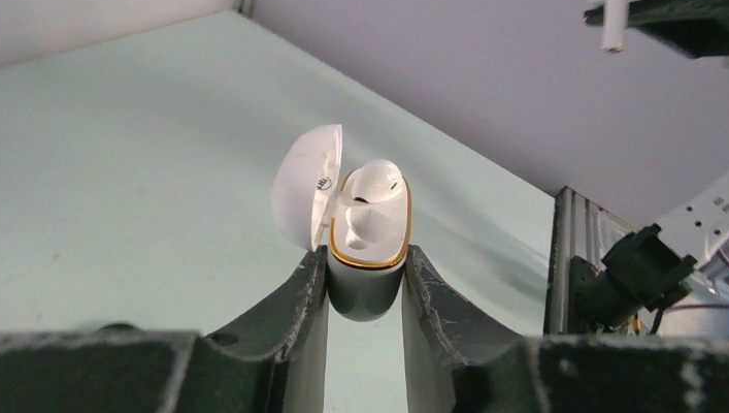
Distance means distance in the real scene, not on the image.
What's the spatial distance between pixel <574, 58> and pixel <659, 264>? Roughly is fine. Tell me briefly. Close to 39cm.
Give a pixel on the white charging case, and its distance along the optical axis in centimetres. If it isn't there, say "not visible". <370, 235>, 12cm
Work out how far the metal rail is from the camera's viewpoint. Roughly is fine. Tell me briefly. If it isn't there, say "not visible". I'd estimate 65cm.
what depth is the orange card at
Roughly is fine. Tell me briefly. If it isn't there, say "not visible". not visible
